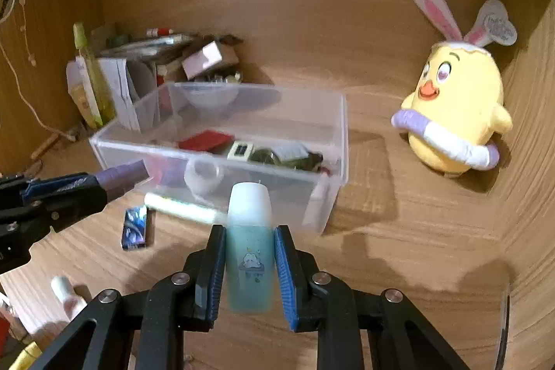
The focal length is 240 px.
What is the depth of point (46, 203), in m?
0.099
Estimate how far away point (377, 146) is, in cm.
30.5
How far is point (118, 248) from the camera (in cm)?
20.9
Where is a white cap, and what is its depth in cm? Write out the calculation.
Position in the image: (250, 204)
Opposite edges: (229, 204), (270, 204)
Span in pixels = 270 - 229 = 41 px
Physical span ~ 2.3 cm
Distance = focal length * physical span / span in pixels = 240 * 2.3 / 41 = 13.5 cm
